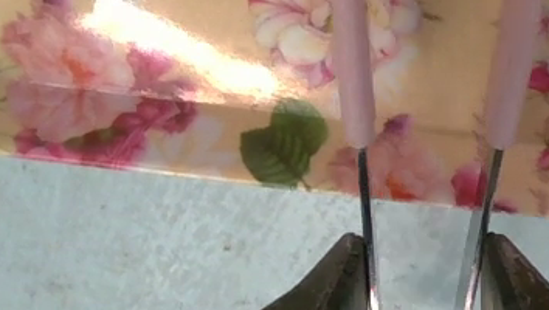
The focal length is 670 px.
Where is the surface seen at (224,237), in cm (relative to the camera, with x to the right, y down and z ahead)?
(-1.3, 2.3, 18.8)

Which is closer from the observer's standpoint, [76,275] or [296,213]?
[296,213]

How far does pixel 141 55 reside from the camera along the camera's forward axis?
161 mm

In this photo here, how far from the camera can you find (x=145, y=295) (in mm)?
205

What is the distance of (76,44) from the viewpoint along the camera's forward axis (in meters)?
0.163

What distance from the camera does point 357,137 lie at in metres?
0.156

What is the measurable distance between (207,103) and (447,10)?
6.1 centimetres

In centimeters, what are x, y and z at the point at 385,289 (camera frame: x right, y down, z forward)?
(3.0, 3.7, 18.0)

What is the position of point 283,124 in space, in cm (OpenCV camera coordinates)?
(0.3, -0.7, 16.1)

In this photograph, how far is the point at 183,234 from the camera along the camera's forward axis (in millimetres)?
190

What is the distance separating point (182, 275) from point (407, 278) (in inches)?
2.52

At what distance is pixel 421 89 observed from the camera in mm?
149

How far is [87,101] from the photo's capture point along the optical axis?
168 millimetres

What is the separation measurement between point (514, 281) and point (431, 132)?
58 millimetres

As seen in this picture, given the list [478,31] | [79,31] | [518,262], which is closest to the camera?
[518,262]

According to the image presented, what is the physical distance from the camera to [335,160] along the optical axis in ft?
0.509

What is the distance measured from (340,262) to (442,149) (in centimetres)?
4.7

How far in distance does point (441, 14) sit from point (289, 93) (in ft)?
0.131

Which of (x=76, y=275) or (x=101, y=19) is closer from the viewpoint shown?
(x=101, y=19)

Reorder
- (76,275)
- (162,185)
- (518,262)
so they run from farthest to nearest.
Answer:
(76,275) > (162,185) > (518,262)

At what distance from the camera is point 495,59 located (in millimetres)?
142

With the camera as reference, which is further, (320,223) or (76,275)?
(76,275)

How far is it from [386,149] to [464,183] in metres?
0.020
